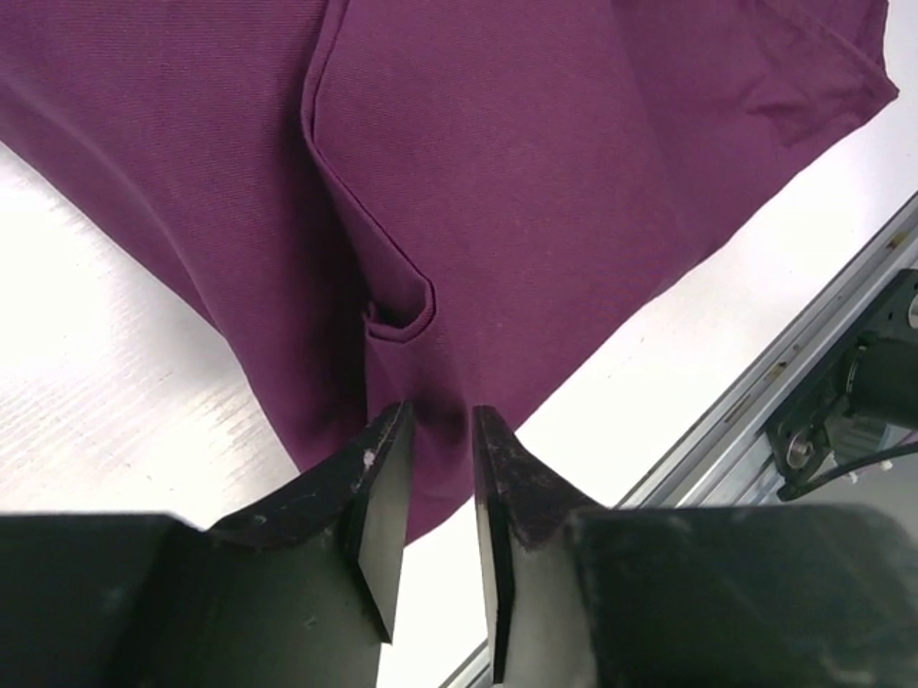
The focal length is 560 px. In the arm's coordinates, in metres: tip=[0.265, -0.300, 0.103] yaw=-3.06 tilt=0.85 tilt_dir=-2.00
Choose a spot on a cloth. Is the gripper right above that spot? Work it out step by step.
Cloth: at (574, 172)
Spot straight below the gripper: (419, 401)
Error right in the picture ≈ 0.074 m
Error up in the picture ≈ 0.070 m
Picture right, in the arm's axes = (cos(yaw), sin(yaw)) = (cos(-3.06), sin(-3.06)) = (-0.997, -0.082)
Picture up, in the arm's axes = (-sin(yaw), cos(yaw)) = (0.082, -0.997)
Move = error right × picture right + error up × picture up = 0.074 × (-0.997, -0.082) + 0.070 × (0.082, -0.997) = (-0.068, -0.076) m
Goal = tip + move = (0.265, -0.300) + (-0.068, -0.076) = (0.197, -0.376) m
Distance to move = √((-0.068)² + (-0.076)²) = 0.102 m
Lined up (within 0.02 m)? 0.102 ≥ 0.02, so no
